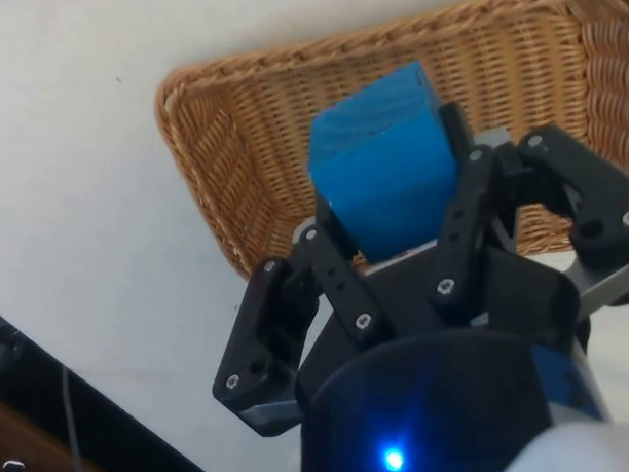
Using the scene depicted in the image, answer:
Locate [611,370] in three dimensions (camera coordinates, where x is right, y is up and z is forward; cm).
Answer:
(29.7, -13.5, 62.6)

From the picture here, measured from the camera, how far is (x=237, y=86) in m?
0.434

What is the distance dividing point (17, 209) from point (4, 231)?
0.114ft

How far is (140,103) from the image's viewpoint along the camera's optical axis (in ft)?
1.510

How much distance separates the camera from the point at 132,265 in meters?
0.580

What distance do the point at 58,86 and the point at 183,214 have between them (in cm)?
13.6

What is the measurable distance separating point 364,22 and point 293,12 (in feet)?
0.150

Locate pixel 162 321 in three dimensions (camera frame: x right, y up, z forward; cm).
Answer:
(-15.3, -8.6, 63.1)

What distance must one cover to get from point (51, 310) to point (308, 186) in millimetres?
317

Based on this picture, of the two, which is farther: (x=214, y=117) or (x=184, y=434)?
(x=184, y=434)

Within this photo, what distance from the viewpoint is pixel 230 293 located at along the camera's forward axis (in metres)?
0.594

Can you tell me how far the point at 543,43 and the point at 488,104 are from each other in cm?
5.0

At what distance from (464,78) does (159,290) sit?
34.5 cm

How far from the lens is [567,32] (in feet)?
1.286

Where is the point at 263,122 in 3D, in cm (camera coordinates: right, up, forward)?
(-3.6, 8.1, 45.1)

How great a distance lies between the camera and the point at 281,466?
81.4 centimetres

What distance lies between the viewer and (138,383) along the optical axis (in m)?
0.709

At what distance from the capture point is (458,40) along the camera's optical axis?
0.401 metres

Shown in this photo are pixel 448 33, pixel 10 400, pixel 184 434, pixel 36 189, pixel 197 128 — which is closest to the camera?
pixel 448 33

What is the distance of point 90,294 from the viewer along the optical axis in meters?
0.611

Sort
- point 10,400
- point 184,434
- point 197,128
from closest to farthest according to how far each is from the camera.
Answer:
1. point 197,128
2. point 184,434
3. point 10,400

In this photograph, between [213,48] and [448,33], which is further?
[213,48]

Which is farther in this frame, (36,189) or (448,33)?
(36,189)
